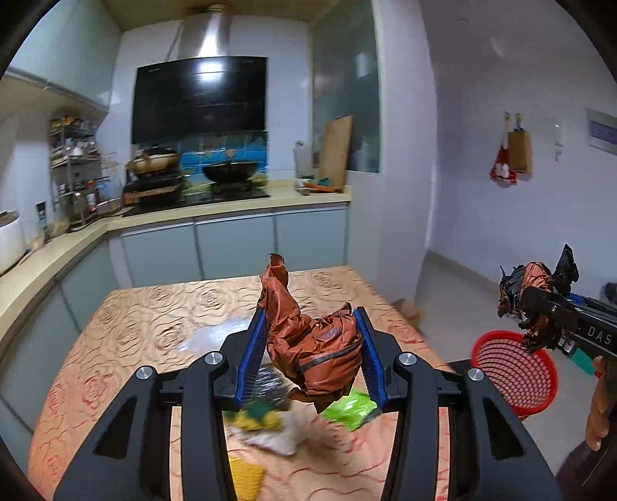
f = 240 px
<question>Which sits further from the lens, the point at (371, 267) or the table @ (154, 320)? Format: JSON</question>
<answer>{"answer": "point at (371, 267)"}</answer>
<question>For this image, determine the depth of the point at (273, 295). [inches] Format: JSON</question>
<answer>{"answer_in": 5}</answer>
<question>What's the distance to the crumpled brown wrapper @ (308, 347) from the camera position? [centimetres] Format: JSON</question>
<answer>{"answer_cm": 10}</answer>
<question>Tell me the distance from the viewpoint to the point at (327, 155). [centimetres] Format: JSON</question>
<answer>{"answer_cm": 123}</answer>
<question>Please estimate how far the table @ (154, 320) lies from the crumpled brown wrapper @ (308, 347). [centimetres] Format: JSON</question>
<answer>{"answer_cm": 43}</answer>
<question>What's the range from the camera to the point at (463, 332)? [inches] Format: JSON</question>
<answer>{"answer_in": 49}</answer>
